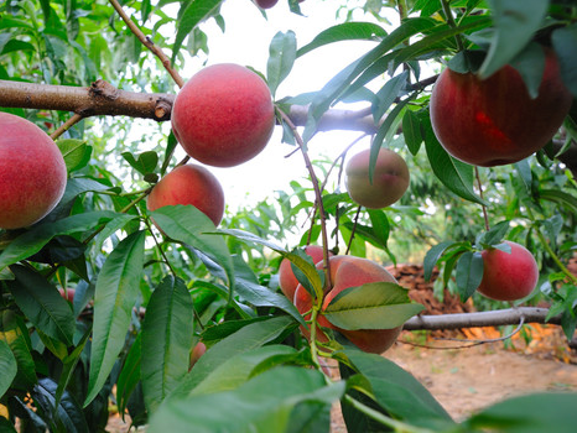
the thick branch at (x=482, y=319) depth value: 674 mm
camera-to-green leaf at (x=114, y=307) distance: 310 mm
